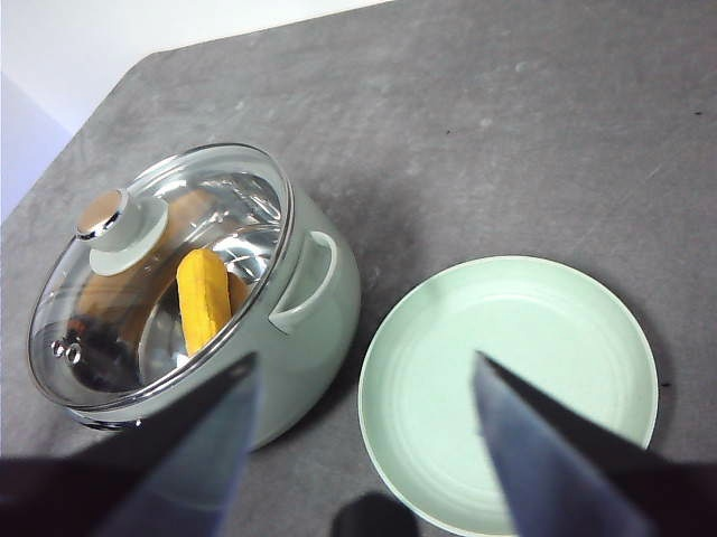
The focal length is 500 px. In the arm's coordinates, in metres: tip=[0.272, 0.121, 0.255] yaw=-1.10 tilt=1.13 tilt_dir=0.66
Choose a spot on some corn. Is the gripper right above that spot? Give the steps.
Corn: pixel (203, 299)
Going straight down, the gripper lands: below the picture
Error right in the picture: about -0.205 m
Error up in the picture: about 0.188 m
Picture right, in the arm's axes = (cos(yaw), sin(yaw)) = (cos(-1.10), sin(-1.10)) = (0.454, -0.891)
Picture up, in the arm's axes = (-sin(yaw), cos(yaw)) = (0.891, 0.454)
Move = error right * picture right + error up * picture up = -0.205 * (0.454, -0.891) + 0.188 * (0.891, 0.454) = (0.074, 0.268) m
Target = tip + move = (0.272, 0.121) + (0.074, 0.268) = (0.346, 0.389) m
Length of the move = sqrt(0.074^2 + 0.268^2) = 0.278 m
Lined up (within 0.02 m)? 0.278 >= 0.02, so no
